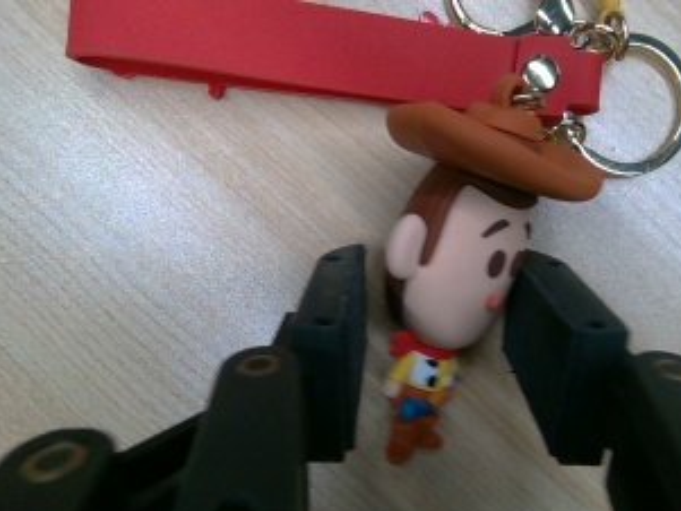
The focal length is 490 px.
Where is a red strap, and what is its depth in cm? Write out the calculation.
Position in the image: (265, 44)
Edges: (68, 37), (601, 69)
Size in pixels = √((601 − 68)² + (69 − 37)²) = 534 px
Physical size ≈ 10.7 cm
Distance from the camera = focal length × physical size / size in pixels = 490 × 10.7 / 534 = 9.8 cm
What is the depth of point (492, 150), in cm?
7.0
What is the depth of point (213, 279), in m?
0.110
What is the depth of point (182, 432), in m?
0.067
